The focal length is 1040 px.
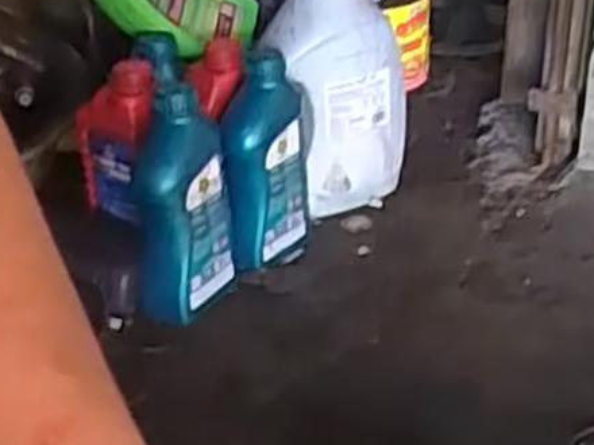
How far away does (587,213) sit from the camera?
1.218 m

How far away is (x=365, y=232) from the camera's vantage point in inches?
48.73

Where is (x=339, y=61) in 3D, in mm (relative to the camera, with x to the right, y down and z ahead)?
(48, -183, 1176)

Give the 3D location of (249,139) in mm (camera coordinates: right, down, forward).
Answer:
(-51, -89, 1116)

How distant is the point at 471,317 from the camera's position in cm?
106.4

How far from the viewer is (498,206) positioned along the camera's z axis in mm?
1249

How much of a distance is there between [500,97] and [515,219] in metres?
0.301

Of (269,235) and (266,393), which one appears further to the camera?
(269,235)

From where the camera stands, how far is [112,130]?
112.8 centimetres

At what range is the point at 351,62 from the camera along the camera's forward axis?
3.896 ft

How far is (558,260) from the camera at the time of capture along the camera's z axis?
44.45 inches

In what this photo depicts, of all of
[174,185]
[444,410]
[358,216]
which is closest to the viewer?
[444,410]

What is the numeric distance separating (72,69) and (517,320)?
2.232 ft

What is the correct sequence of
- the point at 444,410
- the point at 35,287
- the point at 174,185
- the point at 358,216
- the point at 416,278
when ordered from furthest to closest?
the point at 358,216 > the point at 416,278 > the point at 174,185 > the point at 444,410 > the point at 35,287

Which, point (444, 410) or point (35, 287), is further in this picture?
point (444, 410)

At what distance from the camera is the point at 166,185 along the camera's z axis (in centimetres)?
103.1

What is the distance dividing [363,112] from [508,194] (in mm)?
218

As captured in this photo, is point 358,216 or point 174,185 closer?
point 174,185

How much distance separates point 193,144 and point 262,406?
0.265m

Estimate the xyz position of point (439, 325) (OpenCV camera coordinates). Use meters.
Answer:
(0.145, 0.105, 1.061)

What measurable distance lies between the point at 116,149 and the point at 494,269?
0.434 m

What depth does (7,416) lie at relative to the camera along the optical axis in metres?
0.286

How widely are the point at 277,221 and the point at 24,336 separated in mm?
845
